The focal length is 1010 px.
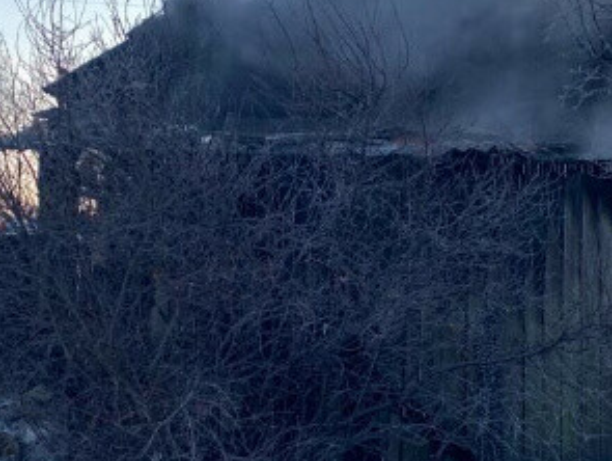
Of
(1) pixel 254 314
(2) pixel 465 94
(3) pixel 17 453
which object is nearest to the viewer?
(1) pixel 254 314

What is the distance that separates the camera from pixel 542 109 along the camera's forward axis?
7958mm

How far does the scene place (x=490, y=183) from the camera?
634 cm

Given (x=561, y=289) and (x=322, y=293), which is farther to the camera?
(x=561, y=289)

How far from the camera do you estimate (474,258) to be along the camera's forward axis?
20.2 feet

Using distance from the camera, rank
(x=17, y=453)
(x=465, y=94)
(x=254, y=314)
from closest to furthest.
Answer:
1. (x=254, y=314)
2. (x=17, y=453)
3. (x=465, y=94)

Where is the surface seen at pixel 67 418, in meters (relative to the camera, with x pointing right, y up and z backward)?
(-1.35, -1.07, -5.96)

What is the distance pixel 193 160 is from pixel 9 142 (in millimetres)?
1318

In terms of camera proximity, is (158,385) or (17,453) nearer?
(158,385)

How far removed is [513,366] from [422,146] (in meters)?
1.59

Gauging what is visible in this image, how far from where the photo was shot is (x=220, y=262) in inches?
224

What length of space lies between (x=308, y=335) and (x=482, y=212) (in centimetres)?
134

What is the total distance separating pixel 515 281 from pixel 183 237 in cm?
229

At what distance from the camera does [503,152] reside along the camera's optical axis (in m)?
6.59

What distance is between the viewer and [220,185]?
576 centimetres

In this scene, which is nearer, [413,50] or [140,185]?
[140,185]

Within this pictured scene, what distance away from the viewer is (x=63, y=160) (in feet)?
19.7

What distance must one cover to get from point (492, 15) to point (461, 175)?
3.04 metres

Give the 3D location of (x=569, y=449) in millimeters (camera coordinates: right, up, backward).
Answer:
(1926, -1605, -7228)

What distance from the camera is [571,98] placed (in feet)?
26.3

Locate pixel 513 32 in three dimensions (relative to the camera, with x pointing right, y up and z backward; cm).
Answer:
(182, 175, -870)

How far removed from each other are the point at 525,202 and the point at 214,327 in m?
2.26

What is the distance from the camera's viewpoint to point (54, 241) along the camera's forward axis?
19.3 ft
